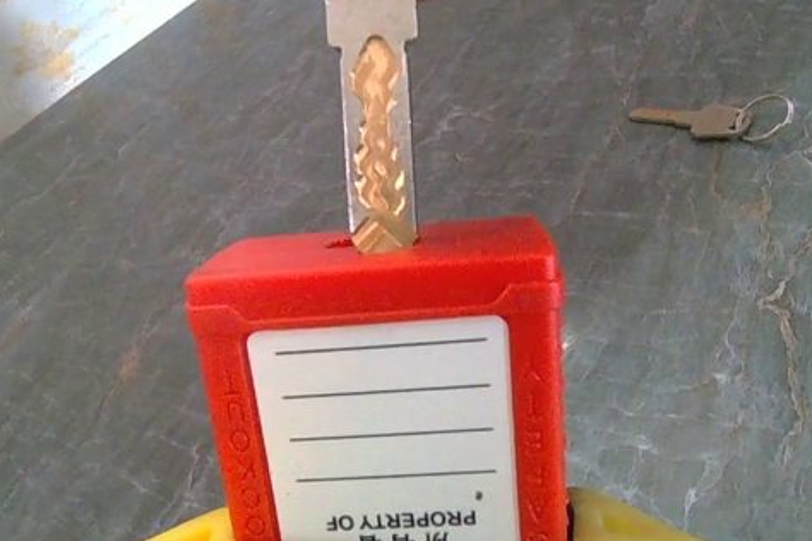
Which way should the camera turn, right or left, for the loose key seen at (x=706, y=122) to leave the frame before whatever is at the centre of the current view does? -> Left
If you slide a sheet of paper down over the printed photo from its top edge, which of the loose key seen at (x=706, y=122) or the red padlock seen at (x=379, y=427) gets hidden first? -> The loose key
Suppose another picture is butted against this photo's right edge. Is the loose key seen at (x=706, y=122) nearer that shared border than the opposite edge? -> Yes
Suppose a haze effect is added that grows stronger toward the top of the picture; which of the red padlock seen at (x=379, y=427) or the silver key seen at (x=379, y=134) looks hazier? -> The silver key
